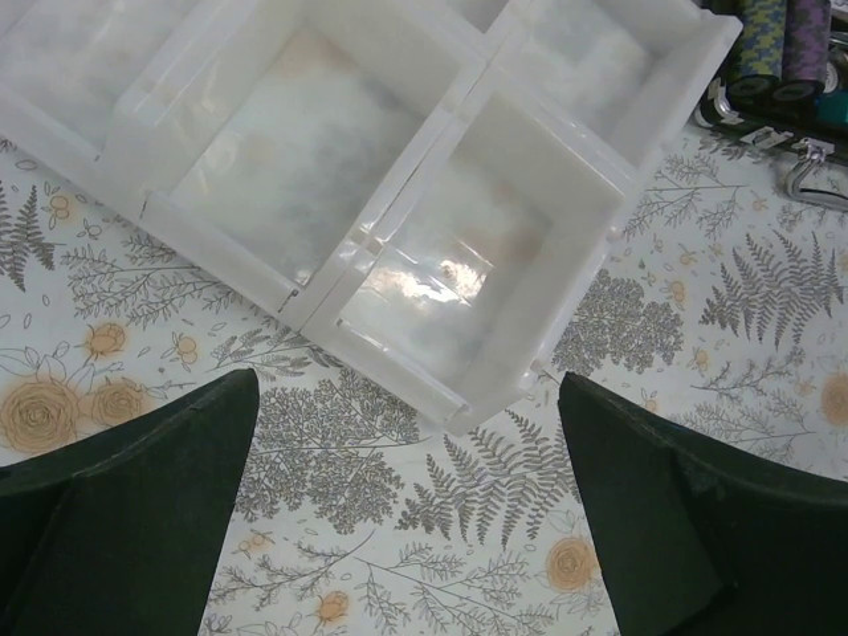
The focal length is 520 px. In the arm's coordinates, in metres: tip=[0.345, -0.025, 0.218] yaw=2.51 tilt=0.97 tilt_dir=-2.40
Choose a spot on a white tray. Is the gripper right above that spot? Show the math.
White tray: at (411, 175)
Spot straight below the gripper: (328, 370)
Error right in the picture ≈ 0.033 m
Error up in the picture ≈ 0.105 m
Picture right, in the arm's axes = (cos(yaw), sin(yaw)) = (cos(2.51), sin(2.51)) = (-0.807, 0.590)
Picture up, in the arm's axes = (-sin(yaw), cos(yaw)) = (-0.590, -0.807)
Move = error right * picture right + error up * picture up = 0.033 * (-0.807, 0.590) + 0.105 * (-0.590, -0.807) = (-0.089, -0.065) m
Target = tip + move = (0.345, -0.025) + (-0.089, -0.065) = (0.256, -0.090) m
Distance to move = sqrt((-0.089)^2 + (-0.065)^2) = 0.110 m
Lined up (within 0.02 m)? 0.110 >= 0.02, so no
